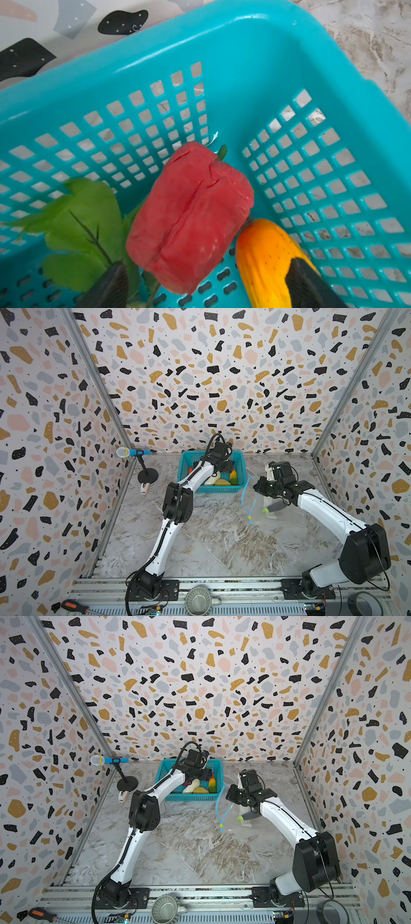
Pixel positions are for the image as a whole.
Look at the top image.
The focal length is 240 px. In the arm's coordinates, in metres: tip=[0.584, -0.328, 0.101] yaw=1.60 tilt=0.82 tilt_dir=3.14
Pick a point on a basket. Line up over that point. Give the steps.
Basket: at (238, 39)
Going straight down, the gripper lands at: (203, 269)
Error right in the picture ≈ 0.016 m
Error up in the picture ≈ 0.097 m
Picture right, in the arm's axes = (cos(yaw), sin(yaw)) = (cos(1.60), sin(1.60)) = (-0.029, 1.000)
Picture up, in the arm's axes = (-sin(yaw), cos(yaw)) = (-1.000, -0.029)
Move = error right × picture right + error up × picture up = 0.016 × (-0.029, 1.000) + 0.097 × (-1.000, -0.029) = (-0.097, 0.013) m
Target = tip + move = (0.584, -0.328) + (-0.097, 0.013) = (0.487, -0.315) m
Length of the move = √((-0.097)² + 0.013²) = 0.098 m
Lined up before the move (within 0.02 m)? 0.098 ≥ 0.02, so no
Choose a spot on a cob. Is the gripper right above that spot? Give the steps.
Cob: at (264, 269)
Going straight down, the gripper lands at: (203, 269)
Error right in the picture ≈ 0.034 m
Error up in the picture ≈ -0.002 m
Picture right, in the arm's axes = (cos(yaw), sin(yaw)) = (cos(1.60), sin(1.60)) = (-0.029, 1.000)
Picture up, in the arm's axes = (-sin(yaw), cos(yaw)) = (-1.000, -0.029)
Move = error right × picture right + error up × picture up = 0.034 × (-0.029, 1.000) + (-0.002) × (-1.000, -0.029) = (0.001, 0.034) m
Target = tip + move = (0.584, -0.328) + (0.001, 0.034) = (0.585, -0.294) m
Length of the move = √(0.001² + 0.034²) = 0.034 m
Lined up (within 0.02 m)? 0.034 ≥ 0.02, so no
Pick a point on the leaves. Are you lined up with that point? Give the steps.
Leaves: at (85, 222)
Going straight down, the gripper lands at: (203, 269)
Error right in the picture ≈ -0.068 m
Error up in the picture ≈ 0.022 m
Picture right, in the arm's axes = (cos(yaw), sin(yaw)) = (cos(1.60), sin(1.60)) = (-0.029, 1.000)
Picture up, in the arm's axes = (-sin(yaw), cos(yaw)) = (-1.000, -0.029)
Move = error right × picture right + error up × picture up = -0.068 × (-0.029, 1.000) + 0.022 × (-1.000, -0.029) = (-0.020, -0.069) m
Target = tip + move = (0.584, -0.328) + (-0.020, -0.069) = (0.564, -0.397) m
Length of the move = √((-0.020)² + (-0.069)²) = 0.072 m
Lined up (within 0.02 m)? 0.072 ≥ 0.02, so no
